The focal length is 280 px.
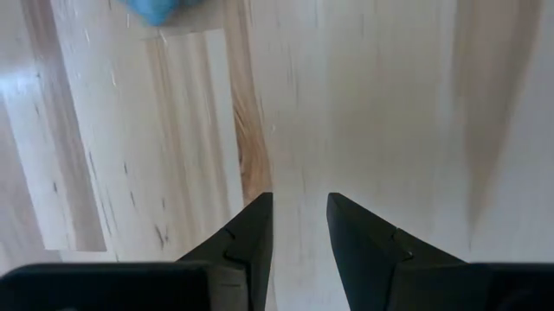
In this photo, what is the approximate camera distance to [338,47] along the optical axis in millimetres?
118

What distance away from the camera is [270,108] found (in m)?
0.129

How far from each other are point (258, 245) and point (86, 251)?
152 mm

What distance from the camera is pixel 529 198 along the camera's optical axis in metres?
0.117

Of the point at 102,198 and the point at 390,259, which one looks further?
the point at 102,198

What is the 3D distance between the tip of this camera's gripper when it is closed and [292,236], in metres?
0.036

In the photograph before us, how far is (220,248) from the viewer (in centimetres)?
6.2

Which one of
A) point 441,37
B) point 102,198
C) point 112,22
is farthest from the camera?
point 102,198

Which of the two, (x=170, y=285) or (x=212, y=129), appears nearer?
(x=170, y=285)

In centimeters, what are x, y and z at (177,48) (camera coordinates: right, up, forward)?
(-4.7, 5.1, 13.0)

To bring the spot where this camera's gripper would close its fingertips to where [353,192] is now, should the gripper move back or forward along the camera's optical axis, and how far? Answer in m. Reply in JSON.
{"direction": "forward", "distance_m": 0.020}

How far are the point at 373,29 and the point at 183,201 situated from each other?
121mm

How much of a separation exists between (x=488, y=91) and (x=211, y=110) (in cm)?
11.9

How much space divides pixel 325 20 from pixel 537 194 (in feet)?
0.378

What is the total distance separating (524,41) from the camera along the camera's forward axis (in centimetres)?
10.6

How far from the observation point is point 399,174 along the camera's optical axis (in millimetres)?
125

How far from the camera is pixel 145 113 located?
140 millimetres

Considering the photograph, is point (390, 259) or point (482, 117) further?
point (482, 117)

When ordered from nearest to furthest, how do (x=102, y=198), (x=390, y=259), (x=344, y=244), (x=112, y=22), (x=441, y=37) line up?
(x=390, y=259) < (x=344, y=244) < (x=441, y=37) < (x=112, y=22) < (x=102, y=198)

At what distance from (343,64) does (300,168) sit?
1.96 inches

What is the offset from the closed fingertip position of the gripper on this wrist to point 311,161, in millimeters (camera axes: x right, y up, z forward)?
(5, 18, 21)

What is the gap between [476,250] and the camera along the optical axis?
0.125 m

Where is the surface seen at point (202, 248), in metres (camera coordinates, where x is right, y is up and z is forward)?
(-0.017, -0.020, 0.063)

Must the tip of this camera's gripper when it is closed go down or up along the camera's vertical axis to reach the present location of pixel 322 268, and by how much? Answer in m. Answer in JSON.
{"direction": "down", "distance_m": 0.036}

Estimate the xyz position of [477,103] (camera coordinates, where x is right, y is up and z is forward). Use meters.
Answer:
(0.081, 0.022, 0.113)

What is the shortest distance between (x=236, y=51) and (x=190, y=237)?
9.8 centimetres

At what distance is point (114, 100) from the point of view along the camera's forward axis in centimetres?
14.2
